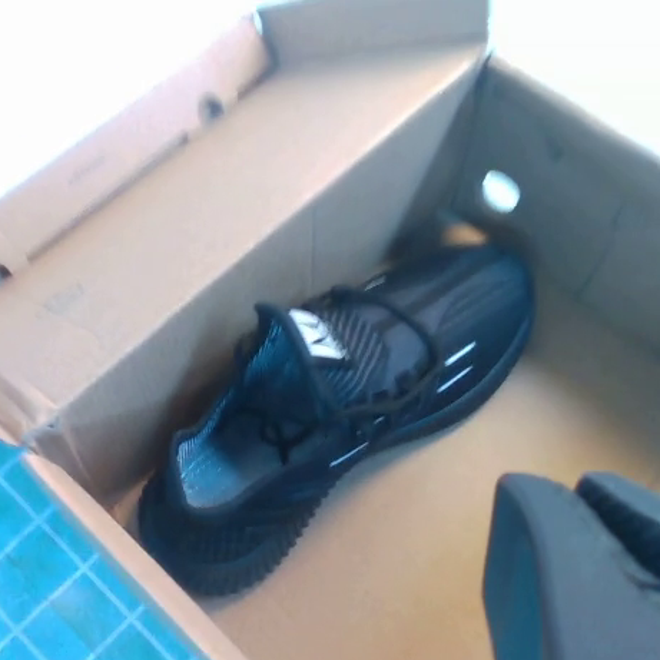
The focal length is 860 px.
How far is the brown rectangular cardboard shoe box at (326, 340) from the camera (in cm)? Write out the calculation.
True span ≈ 32.3 cm
Edge pixels: (114, 557), (562, 100)
Apparent span = √((562 − 114)² + (557 − 100)²) = 640 px
Distance = focal length × true span ÷ apparent span = 860 × 32.3 ÷ 640 = 43.4 cm
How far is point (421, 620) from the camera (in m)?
0.449
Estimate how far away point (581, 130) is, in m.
0.448
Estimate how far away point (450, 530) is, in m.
0.471
